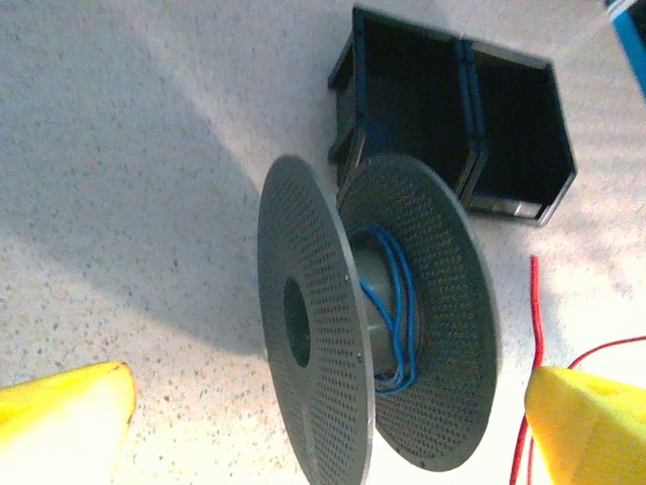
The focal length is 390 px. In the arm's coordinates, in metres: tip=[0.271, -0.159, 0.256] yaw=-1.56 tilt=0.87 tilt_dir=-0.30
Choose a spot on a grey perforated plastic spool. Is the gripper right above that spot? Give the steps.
Grey perforated plastic spool: at (434, 423)
Going straight down, the gripper lands at: (225, 383)
Error right in the image ≈ 0.105 m
Error up in the image ≈ -0.021 m
Image right, in the arm's axes = (cos(yaw), sin(yaw)) = (cos(-1.56), sin(-1.56)) = (0.011, -1.000)
Image up, in the arm's axes = (-sin(yaw), cos(yaw)) = (1.000, 0.011)
Move = error right · image right + error up · image up = 0.105 · (0.011, -1.000) + (-0.021) · (1.000, 0.011) = (-0.020, -0.105) m
Goal = tip + move = (0.271, -0.159) + (-0.020, -0.105) = (0.251, -0.264) m
Length of the move = √((-0.020)² + (-0.105)²) = 0.107 m
Lined up (within 0.02 m)? 0.107 ≥ 0.02, so no
